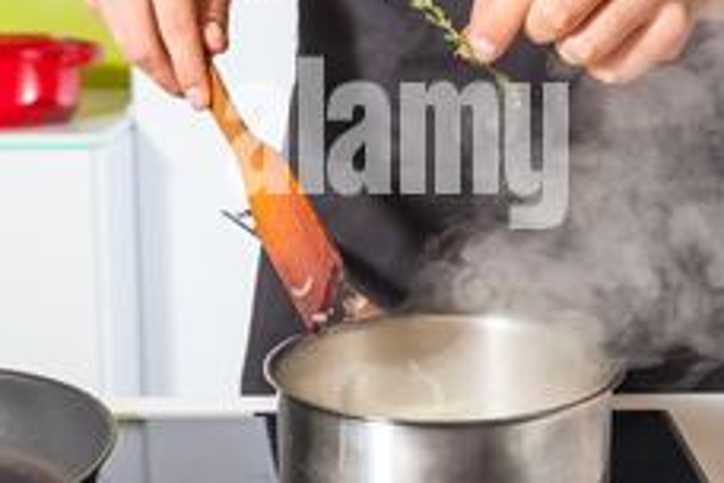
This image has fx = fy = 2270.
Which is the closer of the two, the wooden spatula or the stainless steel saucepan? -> the stainless steel saucepan
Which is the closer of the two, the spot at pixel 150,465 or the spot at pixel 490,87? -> the spot at pixel 150,465
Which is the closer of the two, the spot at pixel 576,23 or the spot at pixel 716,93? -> the spot at pixel 576,23
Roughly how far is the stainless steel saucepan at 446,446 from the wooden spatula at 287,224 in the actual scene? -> 0.25 metres
